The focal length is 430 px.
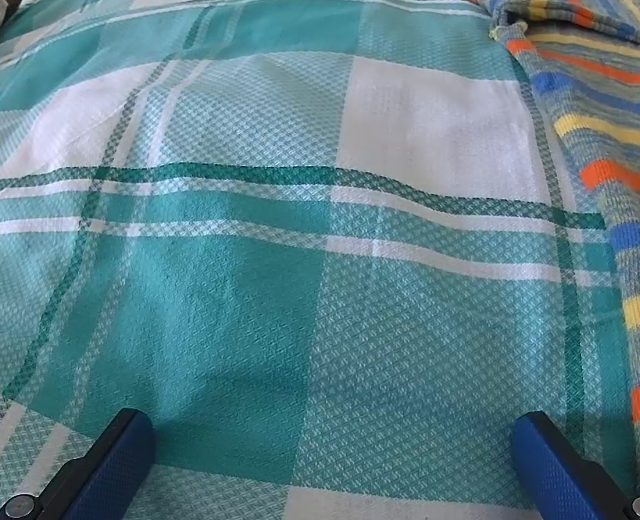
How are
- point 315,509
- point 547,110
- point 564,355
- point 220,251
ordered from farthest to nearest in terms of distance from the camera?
point 547,110
point 220,251
point 564,355
point 315,509

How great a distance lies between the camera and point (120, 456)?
3.08 inches

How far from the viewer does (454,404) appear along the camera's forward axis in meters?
0.09

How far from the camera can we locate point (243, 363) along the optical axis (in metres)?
0.10

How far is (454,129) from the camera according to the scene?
0.486 feet

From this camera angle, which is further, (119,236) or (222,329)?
(119,236)

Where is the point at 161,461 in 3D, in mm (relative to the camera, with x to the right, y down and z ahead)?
(-38, 47, 89)

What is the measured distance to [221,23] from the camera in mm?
212

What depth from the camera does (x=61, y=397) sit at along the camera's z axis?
3.88 inches

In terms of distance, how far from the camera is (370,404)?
0.308ft

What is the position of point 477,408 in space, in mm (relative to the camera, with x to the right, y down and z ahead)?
(37, 35, 92)

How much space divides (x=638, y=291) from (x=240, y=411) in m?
0.12

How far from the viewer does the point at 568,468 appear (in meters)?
0.07

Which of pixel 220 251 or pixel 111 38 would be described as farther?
pixel 111 38

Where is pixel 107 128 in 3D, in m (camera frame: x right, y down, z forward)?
(-0.093, -0.059, 0.166)

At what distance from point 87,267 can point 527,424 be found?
0.14 m

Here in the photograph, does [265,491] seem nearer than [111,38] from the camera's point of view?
Yes

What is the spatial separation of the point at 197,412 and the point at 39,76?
0.26m

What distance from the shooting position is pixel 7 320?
4.61 inches

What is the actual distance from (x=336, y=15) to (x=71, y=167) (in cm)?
15.4

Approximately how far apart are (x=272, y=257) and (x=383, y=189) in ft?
0.14

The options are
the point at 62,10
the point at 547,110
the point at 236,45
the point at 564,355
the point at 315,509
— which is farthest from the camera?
the point at 62,10
